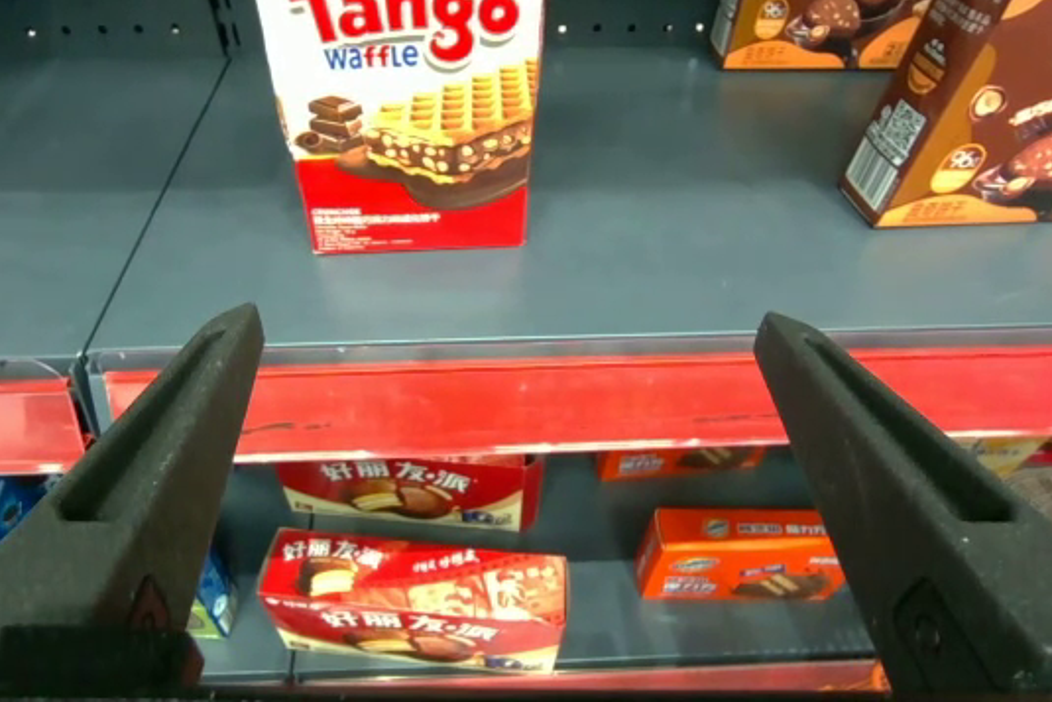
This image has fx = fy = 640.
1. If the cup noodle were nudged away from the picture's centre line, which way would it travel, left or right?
right
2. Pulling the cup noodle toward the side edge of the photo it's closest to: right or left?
right
